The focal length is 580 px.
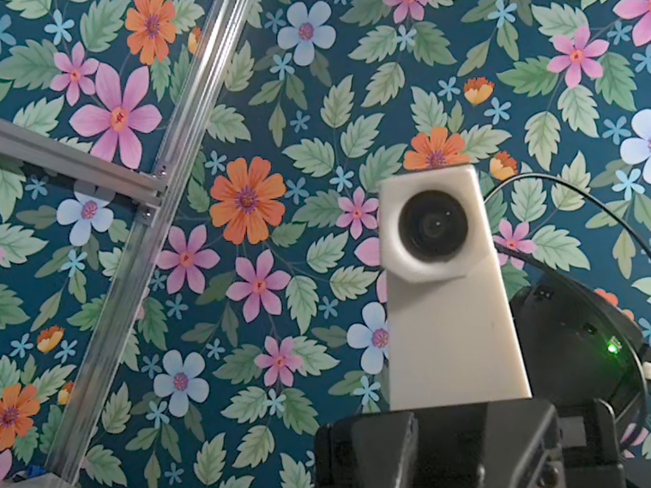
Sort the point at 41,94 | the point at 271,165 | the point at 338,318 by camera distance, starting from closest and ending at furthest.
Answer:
the point at 41,94 → the point at 338,318 → the point at 271,165

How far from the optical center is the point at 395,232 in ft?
0.62

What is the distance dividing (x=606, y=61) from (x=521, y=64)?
108mm

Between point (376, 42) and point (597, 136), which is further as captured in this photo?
point (376, 42)

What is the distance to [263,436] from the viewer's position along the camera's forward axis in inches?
31.85

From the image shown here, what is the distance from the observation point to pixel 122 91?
0.80 metres

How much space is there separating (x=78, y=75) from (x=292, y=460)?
20.28 inches

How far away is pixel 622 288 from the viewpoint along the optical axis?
66.1 centimetres

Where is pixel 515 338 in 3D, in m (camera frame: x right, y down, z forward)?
(0.063, 0.029, 0.181)

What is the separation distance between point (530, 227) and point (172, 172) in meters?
0.51

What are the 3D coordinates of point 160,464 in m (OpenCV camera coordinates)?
(-0.229, 0.301, 0.859)

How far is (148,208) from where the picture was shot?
0.89 metres

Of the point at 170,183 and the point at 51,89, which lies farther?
the point at 170,183

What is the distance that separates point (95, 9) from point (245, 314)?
388mm

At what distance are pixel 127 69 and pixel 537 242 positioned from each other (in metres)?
0.56

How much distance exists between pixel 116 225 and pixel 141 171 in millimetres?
78

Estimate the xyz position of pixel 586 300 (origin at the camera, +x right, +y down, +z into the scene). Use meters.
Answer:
(0.122, 0.025, 0.251)

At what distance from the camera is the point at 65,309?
834mm

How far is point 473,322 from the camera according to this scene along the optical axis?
18.4 cm

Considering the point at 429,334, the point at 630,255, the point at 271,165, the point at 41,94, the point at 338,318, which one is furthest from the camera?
the point at 271,165

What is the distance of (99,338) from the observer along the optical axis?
891 millimetres

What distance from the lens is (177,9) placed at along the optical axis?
2.735 feet

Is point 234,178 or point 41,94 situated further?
point 234,178
